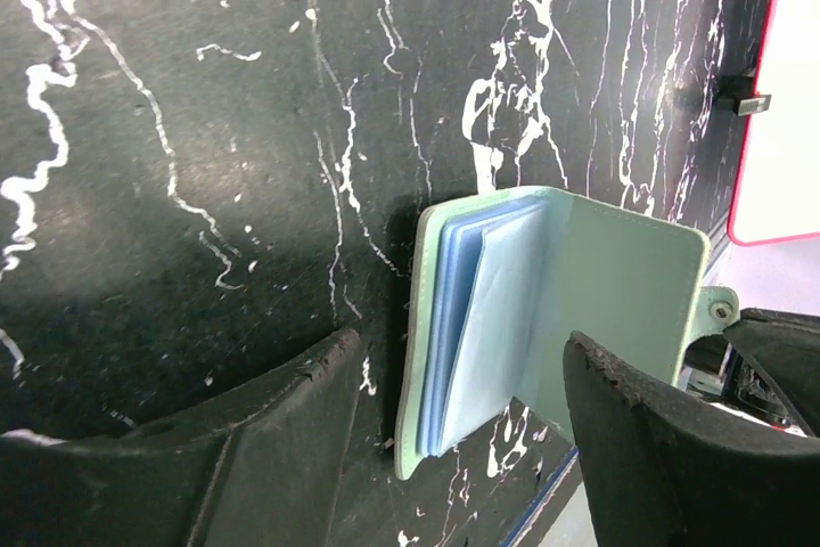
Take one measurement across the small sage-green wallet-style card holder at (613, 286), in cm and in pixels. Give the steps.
True size ≈ 10.2 cm
Edge pixels: (408, 344), (701, 279)
Size in pixels = √((701 − 408)² + (344 − 279)²) = 300 px
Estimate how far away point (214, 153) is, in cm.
10.3
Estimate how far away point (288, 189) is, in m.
0.119
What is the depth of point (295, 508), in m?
0.094
